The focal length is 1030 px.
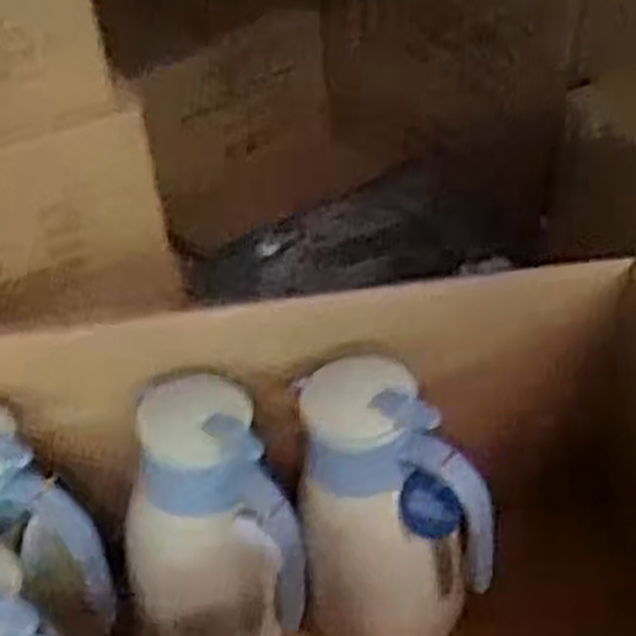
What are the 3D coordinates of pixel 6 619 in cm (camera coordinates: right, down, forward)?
(-19.1, 18.5, 62.6)

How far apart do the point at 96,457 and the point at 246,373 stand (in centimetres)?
16.4

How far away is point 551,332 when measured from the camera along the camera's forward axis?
896 millimetres

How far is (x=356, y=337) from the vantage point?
0.865m

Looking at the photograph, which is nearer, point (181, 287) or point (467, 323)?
point (467, 323)

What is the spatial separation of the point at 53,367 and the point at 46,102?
307mm

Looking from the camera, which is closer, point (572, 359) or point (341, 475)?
point (341, 475)

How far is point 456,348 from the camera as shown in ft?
2.926

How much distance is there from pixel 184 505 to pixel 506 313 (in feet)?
1.026

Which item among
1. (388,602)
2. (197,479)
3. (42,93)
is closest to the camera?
(197,479)

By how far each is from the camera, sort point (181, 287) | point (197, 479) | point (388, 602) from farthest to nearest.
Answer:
point (181, 287), point (388, 602), point (197, 479)

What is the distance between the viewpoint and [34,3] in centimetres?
96.6

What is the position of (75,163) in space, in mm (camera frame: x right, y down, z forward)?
(-257, -163, 1075)

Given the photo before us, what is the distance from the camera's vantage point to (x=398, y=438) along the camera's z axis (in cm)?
76.9

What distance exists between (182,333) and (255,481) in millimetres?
158

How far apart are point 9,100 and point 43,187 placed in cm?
10.1

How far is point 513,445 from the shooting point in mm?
978

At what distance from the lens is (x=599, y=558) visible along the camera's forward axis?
1.058 metres

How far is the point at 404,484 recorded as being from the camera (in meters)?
0.782

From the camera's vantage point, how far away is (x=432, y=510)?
78.6 cm

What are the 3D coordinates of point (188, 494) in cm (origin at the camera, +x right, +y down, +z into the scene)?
(-9.8, 13.3, 77.6)

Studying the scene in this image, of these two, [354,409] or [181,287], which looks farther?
[181,287]

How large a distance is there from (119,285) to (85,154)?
15.9 centimetres
